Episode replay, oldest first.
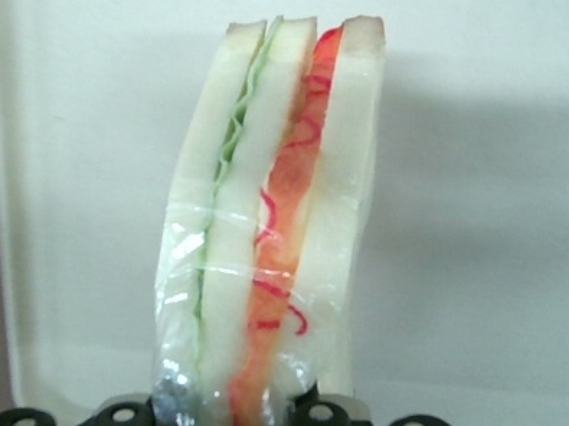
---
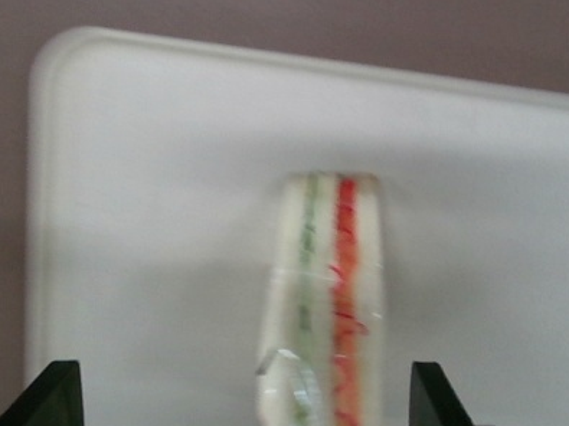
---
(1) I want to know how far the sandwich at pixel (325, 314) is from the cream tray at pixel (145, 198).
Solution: 121 millimetres
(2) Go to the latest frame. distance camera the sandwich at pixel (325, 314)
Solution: 266 millimetres
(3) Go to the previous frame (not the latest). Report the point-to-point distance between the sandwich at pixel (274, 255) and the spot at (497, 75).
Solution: 138 millimetres
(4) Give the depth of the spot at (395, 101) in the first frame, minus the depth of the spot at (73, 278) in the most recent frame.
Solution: -108 millimetres
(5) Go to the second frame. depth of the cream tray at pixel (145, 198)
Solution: 312 millimetres
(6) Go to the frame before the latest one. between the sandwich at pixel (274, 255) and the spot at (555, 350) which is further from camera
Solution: The spot at (555, 350)
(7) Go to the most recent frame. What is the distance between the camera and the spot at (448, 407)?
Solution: 122 millimetres
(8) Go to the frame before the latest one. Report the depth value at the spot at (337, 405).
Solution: 122 millimetres
